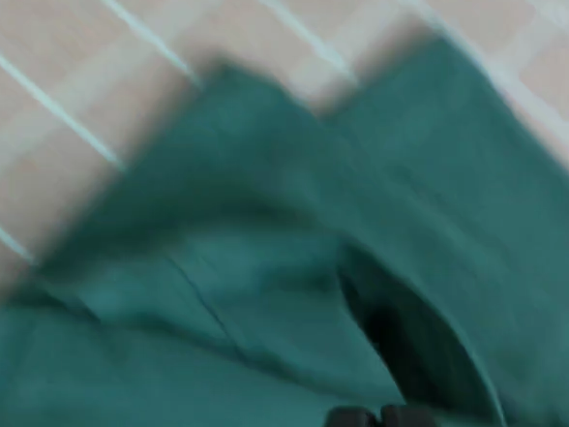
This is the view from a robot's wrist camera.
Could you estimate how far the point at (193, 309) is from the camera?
It's 8.7 in away.
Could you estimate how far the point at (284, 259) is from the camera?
It's 9.1 in away.
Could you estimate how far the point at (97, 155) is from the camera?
It's 10.6 in away.
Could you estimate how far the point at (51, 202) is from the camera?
It's 10.3 in away.
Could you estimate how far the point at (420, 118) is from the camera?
It's 11.3 in away.
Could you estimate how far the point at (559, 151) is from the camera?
It's 11.5 in away.
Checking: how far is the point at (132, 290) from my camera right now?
Approximately 8.7 in.
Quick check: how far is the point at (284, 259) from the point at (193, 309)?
Roughly 1.1 in.
